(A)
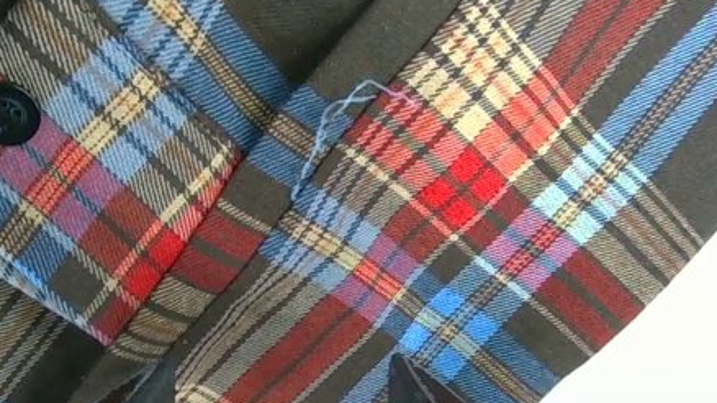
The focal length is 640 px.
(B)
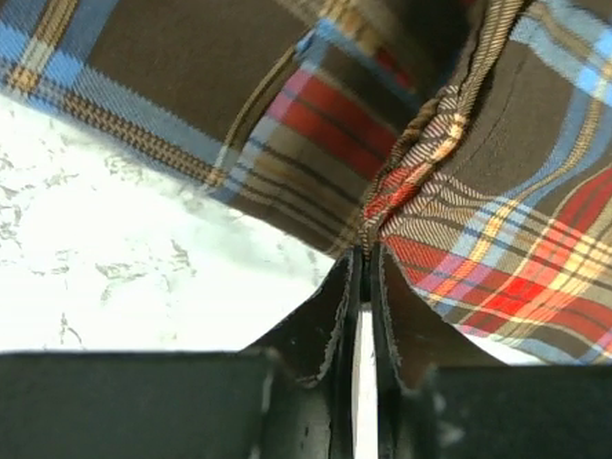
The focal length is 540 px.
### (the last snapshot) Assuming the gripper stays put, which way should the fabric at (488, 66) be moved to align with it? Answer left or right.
left

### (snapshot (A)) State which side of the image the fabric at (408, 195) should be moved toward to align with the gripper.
left

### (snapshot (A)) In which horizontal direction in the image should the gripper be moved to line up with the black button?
left

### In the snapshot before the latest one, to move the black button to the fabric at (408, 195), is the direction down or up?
down

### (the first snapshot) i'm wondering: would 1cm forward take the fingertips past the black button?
no

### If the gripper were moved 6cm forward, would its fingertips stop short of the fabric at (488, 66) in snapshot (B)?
no

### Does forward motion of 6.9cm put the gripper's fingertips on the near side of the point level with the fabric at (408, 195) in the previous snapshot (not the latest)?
no

